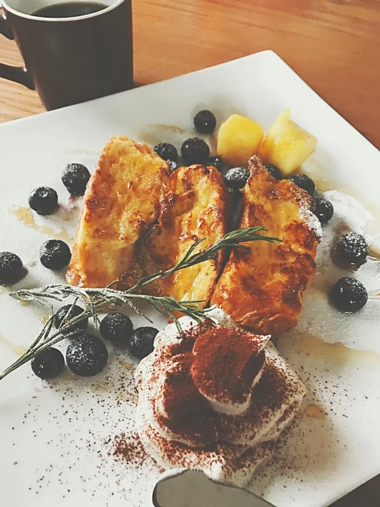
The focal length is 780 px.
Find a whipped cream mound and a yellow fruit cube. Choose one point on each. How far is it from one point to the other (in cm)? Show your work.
Whipped cream mound: at (215, 398), depth ≈ 24.9 cm
Yellow fruit cube: at (286, 144), depth ≈ 33.4 cm
Difference in the image plane ≈ 9.9 cm
Depth difference = 33.4 − 24.9 = 8.5 cm
Distance = √(difference in the image plane² + depth difference²) = √(9.9² + 8.5²) = 13.0 cm
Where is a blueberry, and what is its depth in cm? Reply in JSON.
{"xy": [86, 355], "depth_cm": 27.2}
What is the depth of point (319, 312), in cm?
29.4
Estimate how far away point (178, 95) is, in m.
0.364
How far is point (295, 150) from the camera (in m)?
0.333
